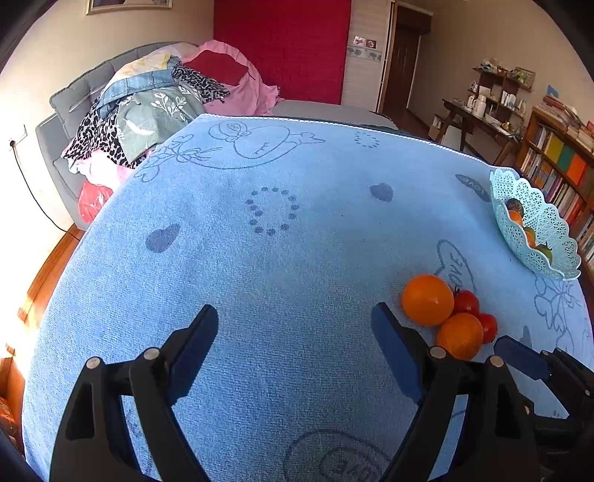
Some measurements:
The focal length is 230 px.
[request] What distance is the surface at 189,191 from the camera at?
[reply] Approximately 225 mm.
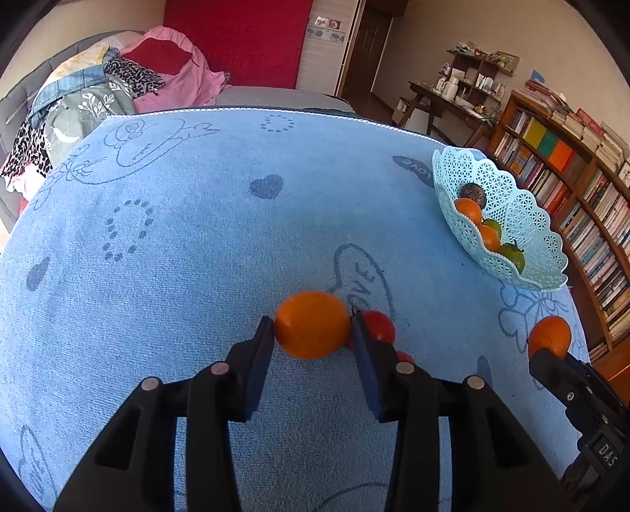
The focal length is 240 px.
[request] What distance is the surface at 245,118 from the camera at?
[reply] Approximately 310 mm.
